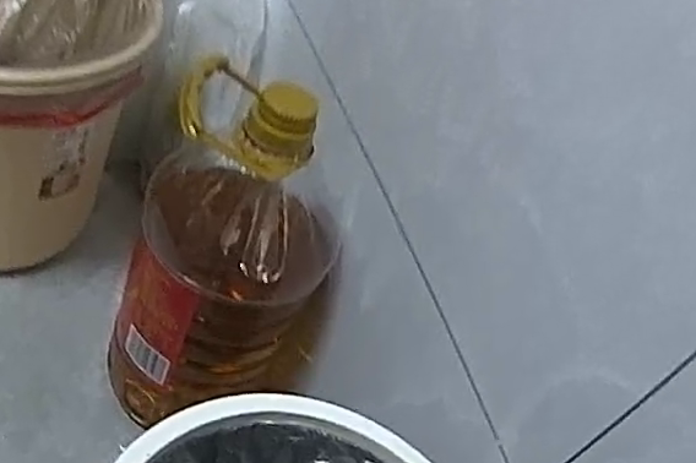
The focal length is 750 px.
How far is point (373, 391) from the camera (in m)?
0.582
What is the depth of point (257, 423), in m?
0.452
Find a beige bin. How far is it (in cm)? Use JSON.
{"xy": [12, 41], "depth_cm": 71.1}
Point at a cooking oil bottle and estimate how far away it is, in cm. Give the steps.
Pixel: (238, 245)
Edges: (141, 231), (326, 275)
Apparent size = sqrt((326 - 141)^2 + (275 - 231)^2) = 190 px
Physical size ≈ 14.9 cm
Depth = focal length * physical size / apparent size = 750 * 14.9 / 190 = 58.8 cm
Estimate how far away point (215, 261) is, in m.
0.560
